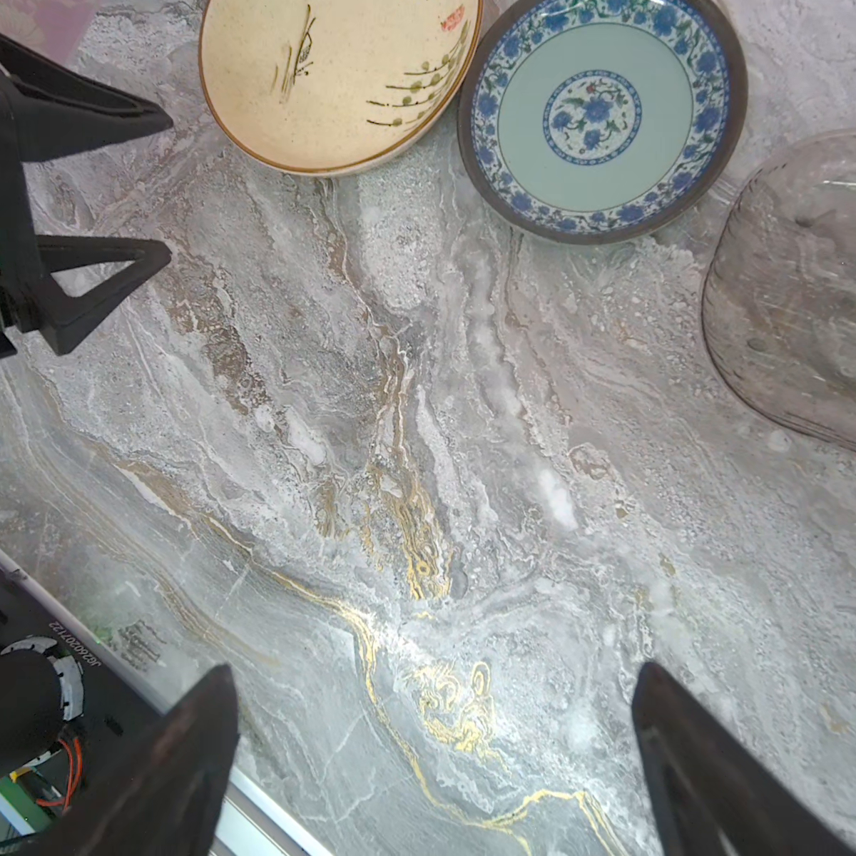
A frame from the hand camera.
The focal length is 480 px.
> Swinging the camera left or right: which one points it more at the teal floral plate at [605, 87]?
right
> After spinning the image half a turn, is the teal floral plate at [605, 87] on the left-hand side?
yes
